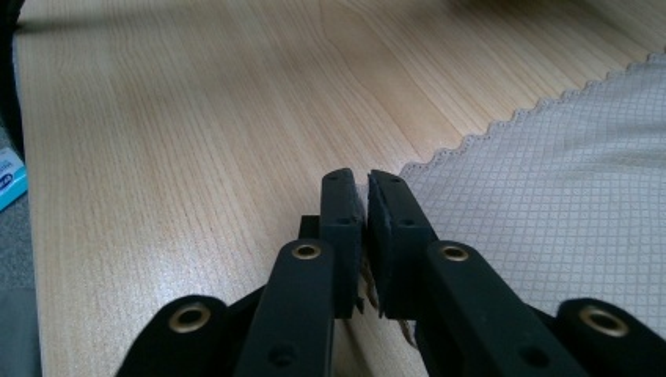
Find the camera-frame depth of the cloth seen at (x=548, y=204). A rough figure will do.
12 cm
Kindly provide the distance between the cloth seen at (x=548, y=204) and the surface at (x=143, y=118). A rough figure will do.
15 cm
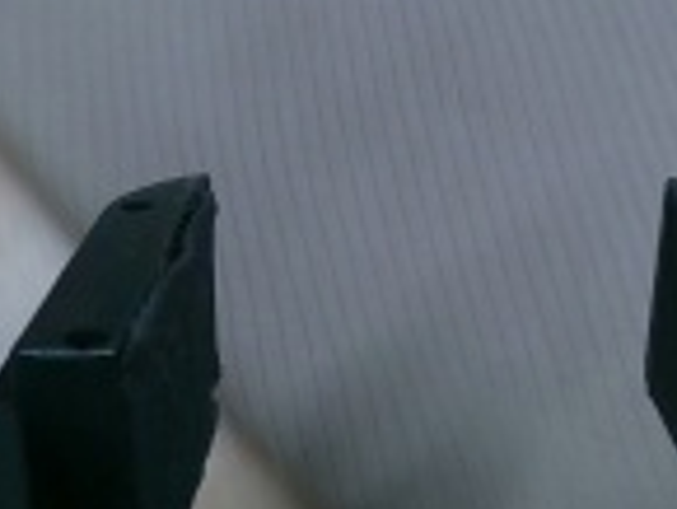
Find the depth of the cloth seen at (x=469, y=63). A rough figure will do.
16 cm
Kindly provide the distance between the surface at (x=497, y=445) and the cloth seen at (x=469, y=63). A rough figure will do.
6 cm
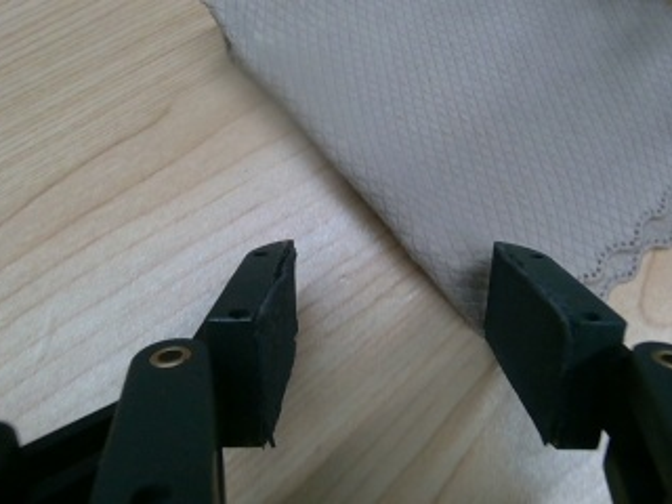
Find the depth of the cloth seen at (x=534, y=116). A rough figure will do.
13 cm
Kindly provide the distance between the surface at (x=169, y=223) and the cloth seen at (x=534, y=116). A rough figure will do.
11 cm
